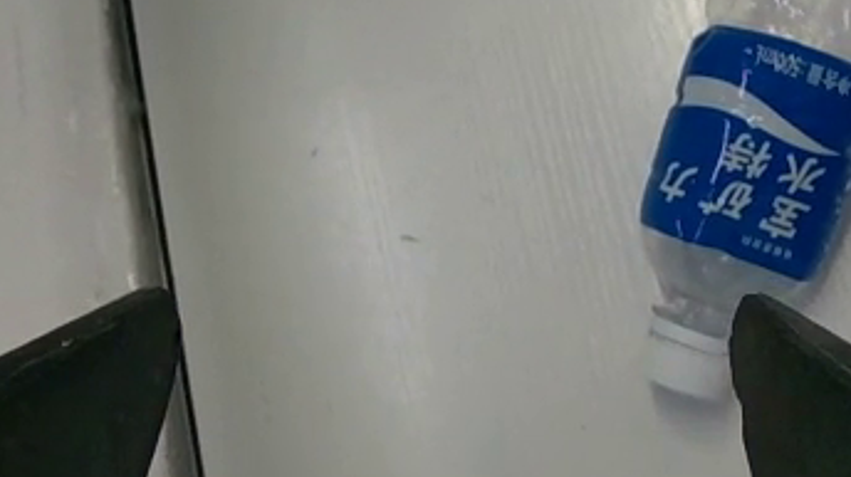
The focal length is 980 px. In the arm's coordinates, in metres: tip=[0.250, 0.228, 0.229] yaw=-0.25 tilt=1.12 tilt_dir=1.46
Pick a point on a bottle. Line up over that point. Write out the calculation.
Bottle: at (780, 92)
Going straight down, the gripper lands at: (642, 376)
Gap right in the picture ≈ 0.053 m
Gap up in the picture ≈ 0.080 m
Picture right, in the arm's axes = (cos(yaw), sin(yaw)) = (cos(-0.25), sin(-0.25)) = (0.969, -0.247)
Picture up, in the arm's axes = (-sin(yaw), cos(yaw)) = (0.247, 0.969)
Move = gap right × picture right + gap up × picture up = 0.053 × (0.969, -0.247) + 0.080 × (0.247, 0.969) = (0.071, 0.064) m
New position = tip + move = (0.250, 0.228) + (0.071, 0.064) = (0.321, 0.292) m
Length of the move = √(0.071² + 0.064²) = 0.096 m
Lined up already (within 0.02 m)? 0.096 ≥ 0.02, so no
